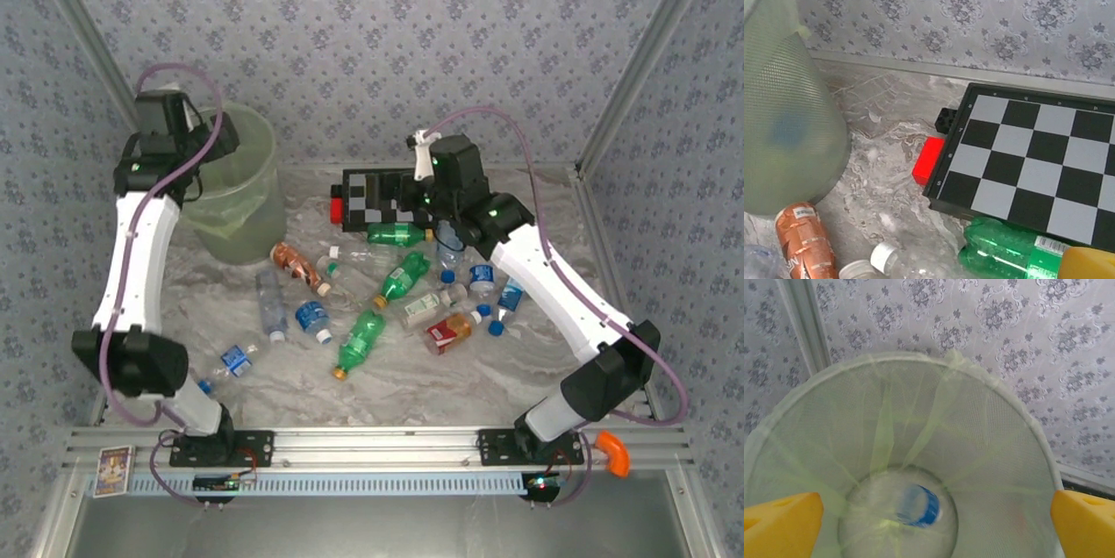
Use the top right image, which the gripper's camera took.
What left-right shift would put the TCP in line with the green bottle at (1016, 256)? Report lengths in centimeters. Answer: Around 13.1 centimeters right.
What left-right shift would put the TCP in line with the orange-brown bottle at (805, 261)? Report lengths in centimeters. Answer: Around 8.5 centimeters left.
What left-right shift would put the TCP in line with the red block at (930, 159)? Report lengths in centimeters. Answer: Around 6.6 centimeters right.
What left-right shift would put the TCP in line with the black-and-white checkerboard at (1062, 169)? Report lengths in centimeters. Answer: Around 20.1 centimeters right.
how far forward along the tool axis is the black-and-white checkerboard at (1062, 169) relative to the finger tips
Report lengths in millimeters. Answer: 268 millimeters in the pointing direction.
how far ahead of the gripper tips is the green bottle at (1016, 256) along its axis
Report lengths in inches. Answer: 7.4 inches.
